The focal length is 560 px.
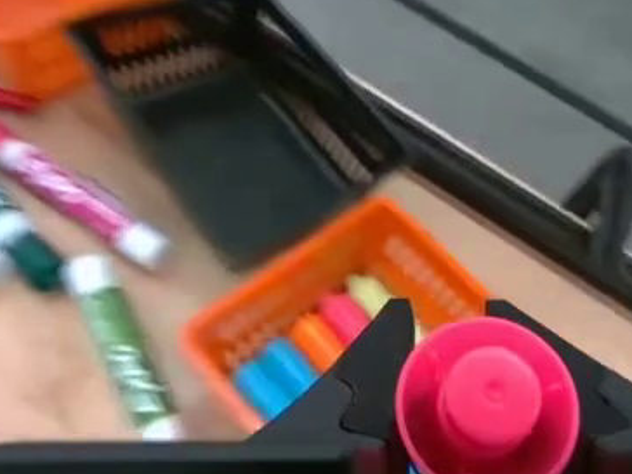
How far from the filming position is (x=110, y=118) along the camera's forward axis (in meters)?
0.332

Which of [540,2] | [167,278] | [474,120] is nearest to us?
[167,278]

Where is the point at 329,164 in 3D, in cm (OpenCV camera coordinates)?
(0.9, -4.3, 33.4)

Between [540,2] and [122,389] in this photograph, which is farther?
[540,2]

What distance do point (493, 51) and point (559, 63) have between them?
0.257 m

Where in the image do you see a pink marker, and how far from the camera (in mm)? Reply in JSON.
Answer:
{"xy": [488, 403], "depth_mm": 61}

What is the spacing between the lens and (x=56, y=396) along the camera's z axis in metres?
0.252

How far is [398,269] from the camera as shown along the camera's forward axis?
0.275 metres

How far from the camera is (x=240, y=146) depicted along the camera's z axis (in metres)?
0.334

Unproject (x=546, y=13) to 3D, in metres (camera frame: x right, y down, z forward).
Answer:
(0.882, -0.862, 2.039)

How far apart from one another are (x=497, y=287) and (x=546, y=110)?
1622 mm

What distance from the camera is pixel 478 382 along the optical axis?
63mm

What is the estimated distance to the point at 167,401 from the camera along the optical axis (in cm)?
24.3

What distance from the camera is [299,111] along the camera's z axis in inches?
13.68

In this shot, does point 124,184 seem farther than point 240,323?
Yes

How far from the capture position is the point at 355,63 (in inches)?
66.32

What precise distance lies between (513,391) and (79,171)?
0.961 feet

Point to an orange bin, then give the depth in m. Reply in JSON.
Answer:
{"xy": [315, 323], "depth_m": 0.261}

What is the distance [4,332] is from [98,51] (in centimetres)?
14.4
